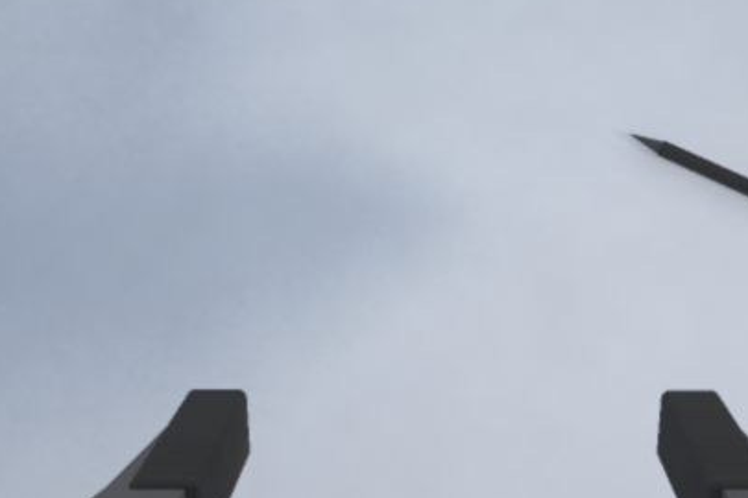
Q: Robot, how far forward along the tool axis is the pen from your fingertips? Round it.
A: 9in
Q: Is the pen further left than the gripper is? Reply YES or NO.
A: NO
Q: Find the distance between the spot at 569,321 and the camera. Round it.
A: 13in
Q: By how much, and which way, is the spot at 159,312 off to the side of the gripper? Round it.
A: left by 5in
